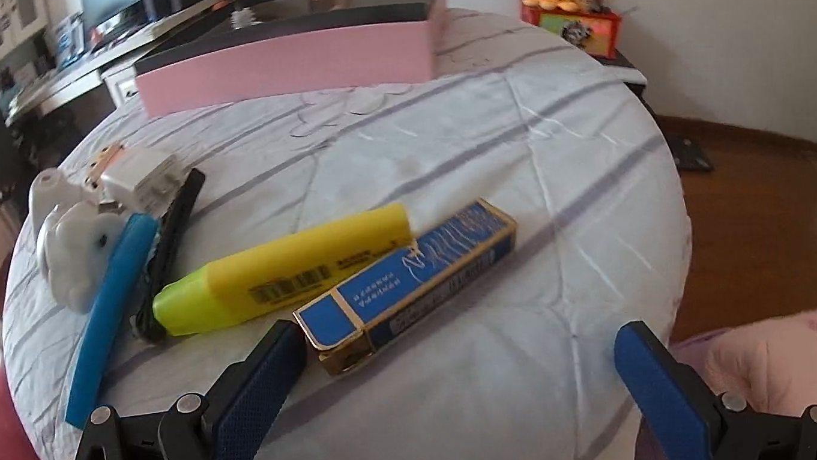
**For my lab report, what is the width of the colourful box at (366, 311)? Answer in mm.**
22 millimetres, roughly.

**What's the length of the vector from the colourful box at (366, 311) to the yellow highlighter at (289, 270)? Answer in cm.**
About 3.2 centimetres.

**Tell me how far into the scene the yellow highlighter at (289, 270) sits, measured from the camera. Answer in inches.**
Approximately 4.4 inches.

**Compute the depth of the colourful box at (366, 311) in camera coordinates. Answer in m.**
Roughly 0.103 metres from the viewpoint.

